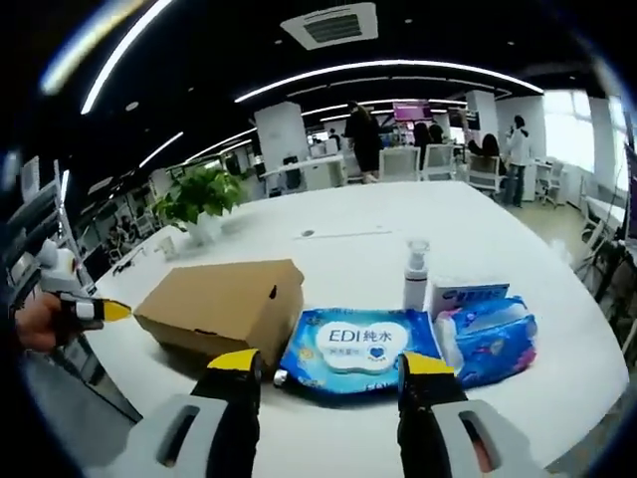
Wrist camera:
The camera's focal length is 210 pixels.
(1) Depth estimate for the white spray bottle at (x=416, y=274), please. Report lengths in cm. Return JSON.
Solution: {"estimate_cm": 22.9}
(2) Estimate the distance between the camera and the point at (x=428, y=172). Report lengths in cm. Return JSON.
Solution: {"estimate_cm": 213.7}
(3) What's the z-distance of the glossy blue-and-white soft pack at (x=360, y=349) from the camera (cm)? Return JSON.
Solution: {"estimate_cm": 21.7}
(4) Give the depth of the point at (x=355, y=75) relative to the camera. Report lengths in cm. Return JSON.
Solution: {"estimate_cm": 355.7}
